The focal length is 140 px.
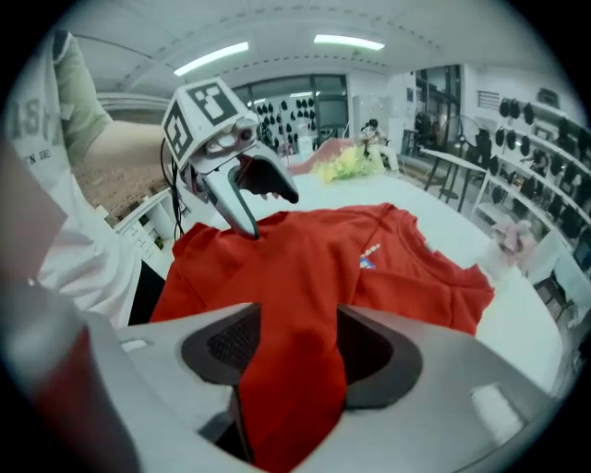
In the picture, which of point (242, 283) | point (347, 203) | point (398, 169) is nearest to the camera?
point (242, 283)

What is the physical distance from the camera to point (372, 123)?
2.451 m

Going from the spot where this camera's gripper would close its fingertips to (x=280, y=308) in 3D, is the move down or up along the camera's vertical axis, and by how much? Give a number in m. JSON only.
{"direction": "down", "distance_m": 0.022}

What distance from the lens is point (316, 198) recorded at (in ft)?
1.162

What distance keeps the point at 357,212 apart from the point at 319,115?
452.4 centimetres

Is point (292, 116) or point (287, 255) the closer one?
point (287, 255)

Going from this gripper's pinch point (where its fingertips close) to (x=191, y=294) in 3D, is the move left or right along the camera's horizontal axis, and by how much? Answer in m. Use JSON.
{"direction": "left", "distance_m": 0.138}

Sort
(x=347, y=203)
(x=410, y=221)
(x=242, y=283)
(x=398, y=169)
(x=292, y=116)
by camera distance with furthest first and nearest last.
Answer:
1. (x=292, y=116)
2. (x=398, y=169)
3. (x=347, y=203)
4. (x=410, y=221)
5. (x=242, y=283)

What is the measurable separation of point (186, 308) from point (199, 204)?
140.82 inches

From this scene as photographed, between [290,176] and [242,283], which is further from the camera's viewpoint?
[290,176]

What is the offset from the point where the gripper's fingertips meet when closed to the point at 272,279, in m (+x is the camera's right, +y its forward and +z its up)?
(-0.020, 0.060, 0.001)

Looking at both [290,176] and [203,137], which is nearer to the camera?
[203,137]

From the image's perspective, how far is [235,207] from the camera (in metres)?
0.147

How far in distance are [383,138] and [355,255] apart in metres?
3.966

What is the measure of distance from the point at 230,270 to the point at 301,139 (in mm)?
3846

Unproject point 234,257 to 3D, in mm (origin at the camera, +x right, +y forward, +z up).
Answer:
(-92, 203, -30)

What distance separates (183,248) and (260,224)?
161 mm

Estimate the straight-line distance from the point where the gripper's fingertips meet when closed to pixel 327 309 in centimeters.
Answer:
5.1

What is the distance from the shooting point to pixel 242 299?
0.152 m

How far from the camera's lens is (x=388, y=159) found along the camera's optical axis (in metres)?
2.629

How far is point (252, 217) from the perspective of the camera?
0.160 metres

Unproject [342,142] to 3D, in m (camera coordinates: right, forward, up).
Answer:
(0.485, 1.231, 0.970)

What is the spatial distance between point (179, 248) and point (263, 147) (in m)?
0.236

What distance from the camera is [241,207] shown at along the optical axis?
0.150m

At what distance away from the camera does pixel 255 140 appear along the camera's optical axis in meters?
0.171

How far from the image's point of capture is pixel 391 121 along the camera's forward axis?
2697 mm

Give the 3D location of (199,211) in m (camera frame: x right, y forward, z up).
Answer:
(-2.052, 2.639, 0.567)
